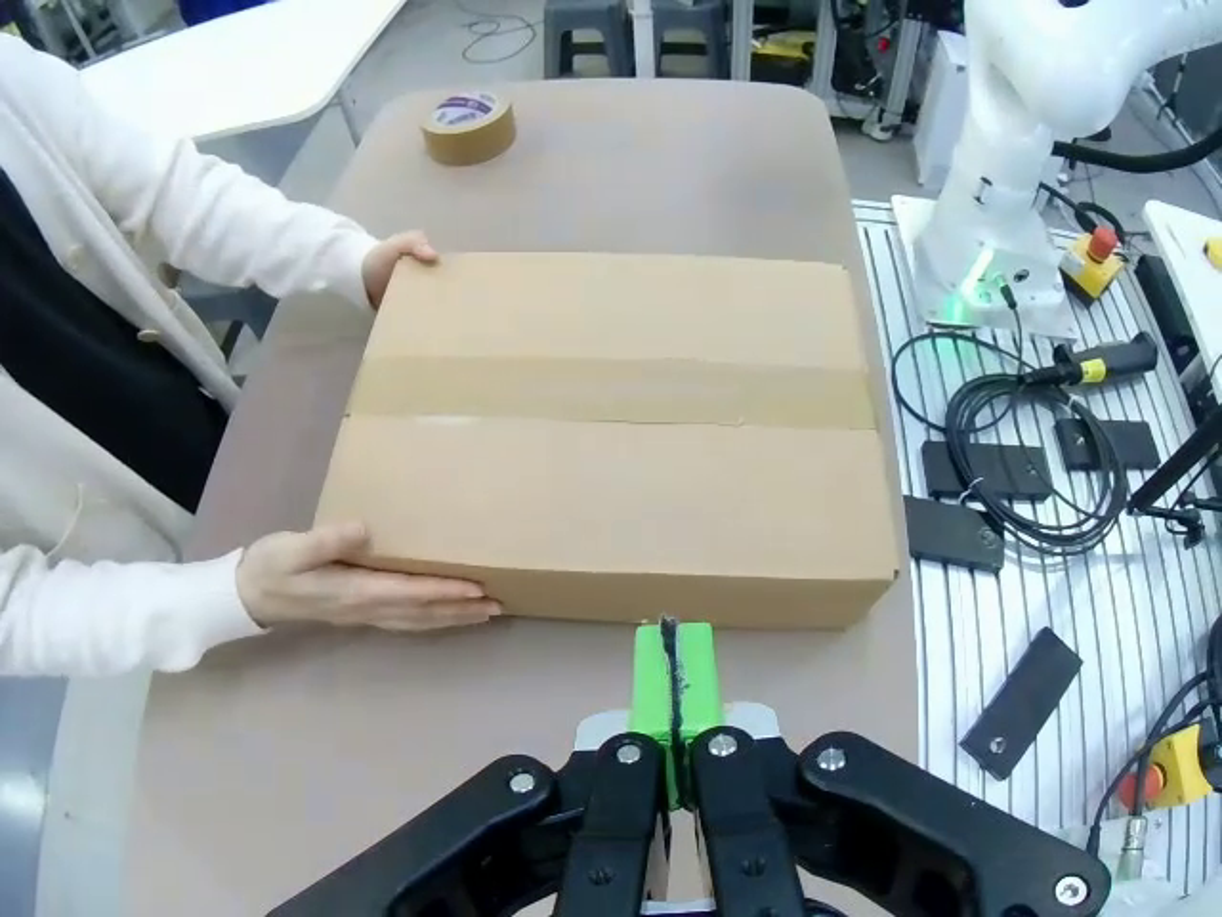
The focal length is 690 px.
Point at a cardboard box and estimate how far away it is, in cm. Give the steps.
Location: (604, 438)
Opposite edges: (342, 426), (886, 448)
Size in the image = √((886 - 342)² + (448 - 426)²) = 544 px
True size ≈ 36.1 cm
Distance = focal length × true size / size in the image = 690 × 36.1 / 544 = 45.8 cm
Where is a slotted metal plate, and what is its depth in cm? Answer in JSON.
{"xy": [1135, 606], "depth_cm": 59.2}
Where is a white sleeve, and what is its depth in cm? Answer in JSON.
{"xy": [73, 619], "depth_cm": 35.9}
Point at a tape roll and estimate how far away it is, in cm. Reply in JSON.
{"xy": [468, 128], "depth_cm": 69.3}
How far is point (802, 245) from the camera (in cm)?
64.4
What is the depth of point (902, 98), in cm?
194.1
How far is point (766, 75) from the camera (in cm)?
214.0
